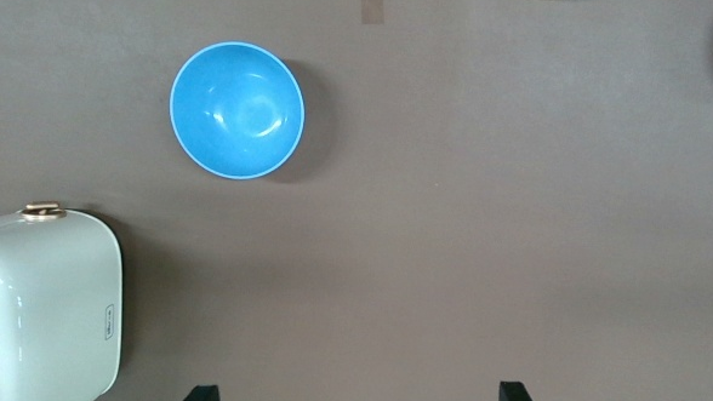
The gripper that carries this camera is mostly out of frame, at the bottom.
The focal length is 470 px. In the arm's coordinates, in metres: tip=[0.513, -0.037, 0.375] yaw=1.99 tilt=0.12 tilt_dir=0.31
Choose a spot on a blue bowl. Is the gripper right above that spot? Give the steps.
Blue bowl: at (235, 97)
Spot straight below the gripper: (387, 198)
Gap right in the image ~ -0.160 m
Gap up in the image ~ 0.115 m
Image right, in the arm's axes = (cos(yaw), sin(yaw)) = (cos(1.99), sin(1.99)) = (-0.407, 0.913)
Image up, in the arm's axes = (-sin(yaw), cos(yaw)) = (-0.913, -0.407)
Move = gap right * image right + gap up * image up = -0.160 * (-0.407, 0.913) + 0.115 * (-0.913, -0.407) = (-0.040, -0.193) m
Target = tip + move = (0.513, -0.037) + (-0.040, -0.193) = (0.473, -0.230) m
Length of the move = sqrt((-0.040)**2 + (-0.193)**2) = 0.197 m
Lined up (within 0.02 m)? 0.197 >= 0.02, so no
